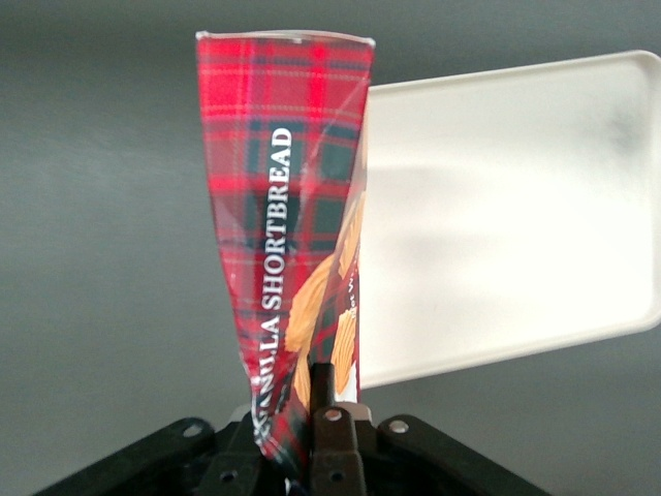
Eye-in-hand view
How far is the red cookie box at (284, 238) from me, looking through this camera, in inches? Roughly is fine. Don't use digits. Four inches
Report the depth value at pixel (635, 268). Answer in inches. Roughly is fine. Don't use digits. Sixteen inches
Which object, pixel (490, 357) or pixel (336, 472), has more distance to the camera? Pixel (490, 357)
